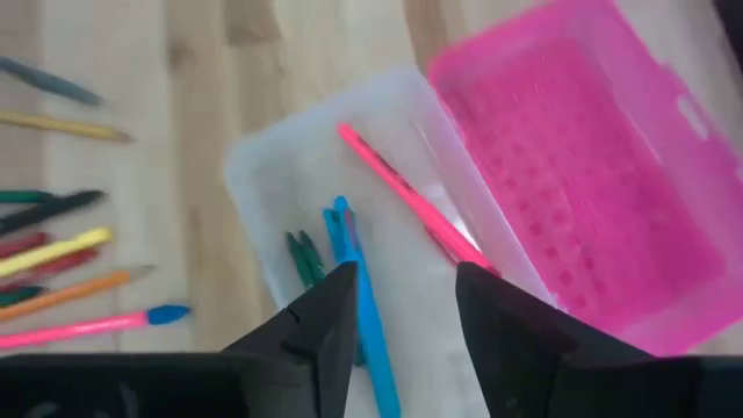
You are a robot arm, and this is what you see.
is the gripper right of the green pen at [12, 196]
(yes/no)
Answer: yes
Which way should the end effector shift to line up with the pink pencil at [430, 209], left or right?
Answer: right
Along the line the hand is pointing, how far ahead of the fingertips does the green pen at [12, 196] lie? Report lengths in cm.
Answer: That'd be 13.4 cm.
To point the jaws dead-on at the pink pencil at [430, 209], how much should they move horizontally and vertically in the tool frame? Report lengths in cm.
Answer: Go 2.4 cm to the right and 2.5 cm down.
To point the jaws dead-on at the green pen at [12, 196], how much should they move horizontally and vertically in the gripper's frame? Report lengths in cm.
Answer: The alignment correction needed for the green pen at [12, 196] in the gripper frame is 24.6 cm to the left and 2.0 cm down.
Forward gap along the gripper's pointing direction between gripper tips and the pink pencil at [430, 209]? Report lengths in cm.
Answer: Roughly 12.3 cm ahead of the tips.
